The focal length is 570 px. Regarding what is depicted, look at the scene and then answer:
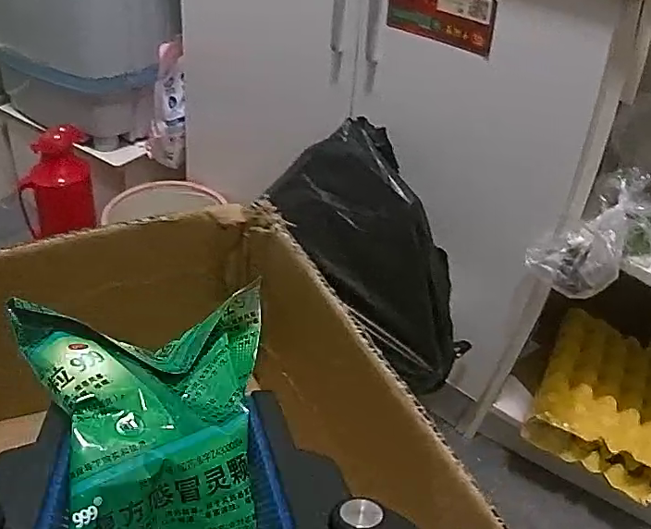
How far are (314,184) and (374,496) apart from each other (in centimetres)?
54.5

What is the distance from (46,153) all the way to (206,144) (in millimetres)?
298

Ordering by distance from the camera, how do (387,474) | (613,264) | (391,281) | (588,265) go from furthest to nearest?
(391,281)
(588,265)
(613,264)
(387,474)

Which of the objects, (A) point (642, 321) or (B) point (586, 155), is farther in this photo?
(A) point (642, 321)

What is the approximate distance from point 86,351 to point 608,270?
62.9cm

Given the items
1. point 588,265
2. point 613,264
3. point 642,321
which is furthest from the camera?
point 642,321

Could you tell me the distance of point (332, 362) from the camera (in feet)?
1.01

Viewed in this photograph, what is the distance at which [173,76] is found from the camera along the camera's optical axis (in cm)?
96.5

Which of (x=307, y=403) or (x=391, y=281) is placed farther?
(x=391, y=281)

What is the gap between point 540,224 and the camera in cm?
71.9

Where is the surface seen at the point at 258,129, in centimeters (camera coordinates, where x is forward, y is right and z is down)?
(93.4, -10.7, -22.4)

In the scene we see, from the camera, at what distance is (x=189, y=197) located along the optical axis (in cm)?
106.0

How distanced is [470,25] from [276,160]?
417 millimetres

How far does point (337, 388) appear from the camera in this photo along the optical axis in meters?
0.31

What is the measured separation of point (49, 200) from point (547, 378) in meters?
0.94

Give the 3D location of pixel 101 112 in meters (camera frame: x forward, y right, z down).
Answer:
(1.009, -0.420, -0.296)

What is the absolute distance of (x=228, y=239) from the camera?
0.36 metres

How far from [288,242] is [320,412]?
102 millimetres

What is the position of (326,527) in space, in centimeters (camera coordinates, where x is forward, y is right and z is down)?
(7.5, 0.2, 3.7)

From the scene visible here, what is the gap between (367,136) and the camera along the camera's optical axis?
0.75 m

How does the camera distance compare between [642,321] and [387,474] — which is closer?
[387,474]

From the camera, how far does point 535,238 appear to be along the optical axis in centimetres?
73.2

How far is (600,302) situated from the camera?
1.04 metres
